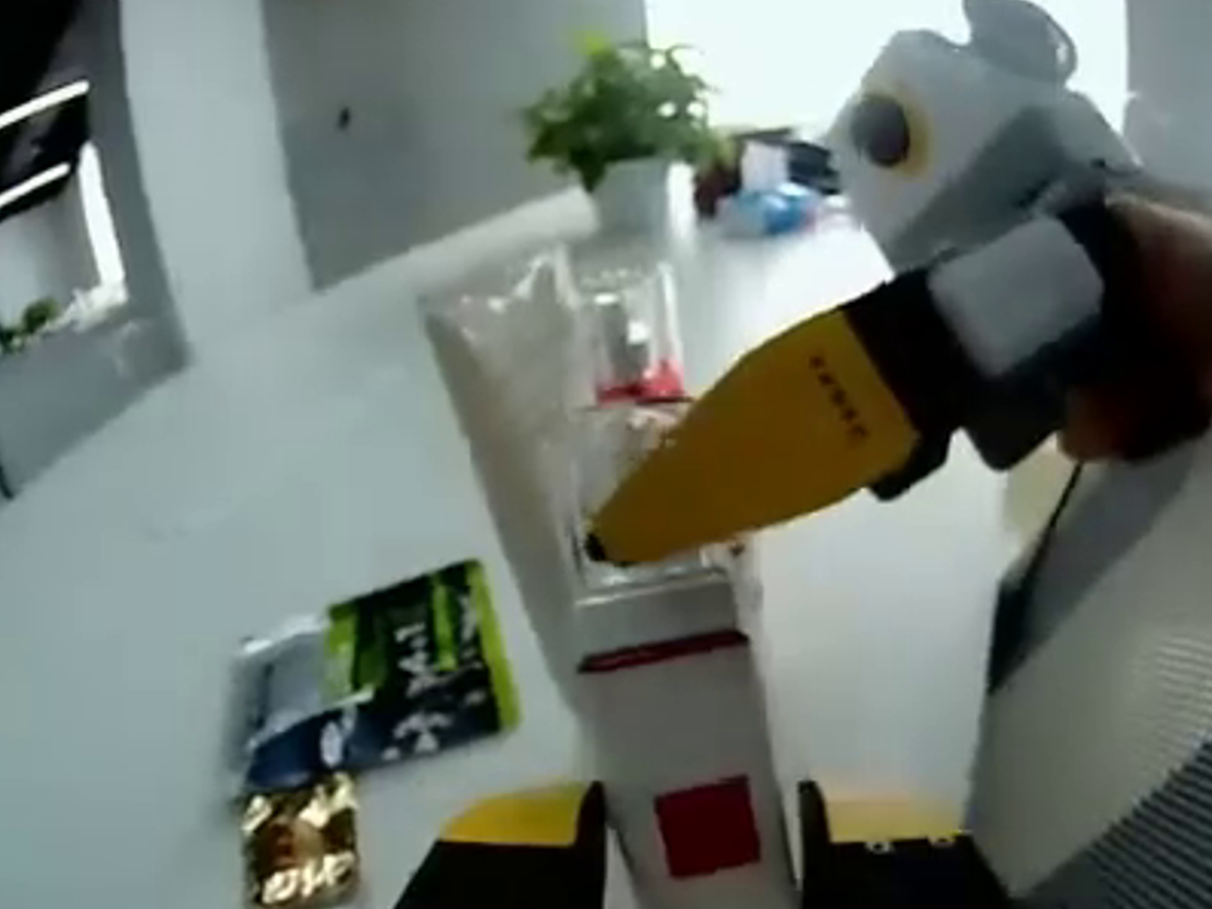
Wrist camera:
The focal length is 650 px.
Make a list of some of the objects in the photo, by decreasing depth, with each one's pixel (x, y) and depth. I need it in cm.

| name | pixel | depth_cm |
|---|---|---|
| green potted plant | [633, 108] | 89.6 |
| blue plastic item | [789, 208] | 89.2 |
| green black snack packet | [413, 669] | 28.5 |
| clear plastic bag | [627, 306] | 19.8 |
| clear plastic bag | [502, 337] | 15.1 |

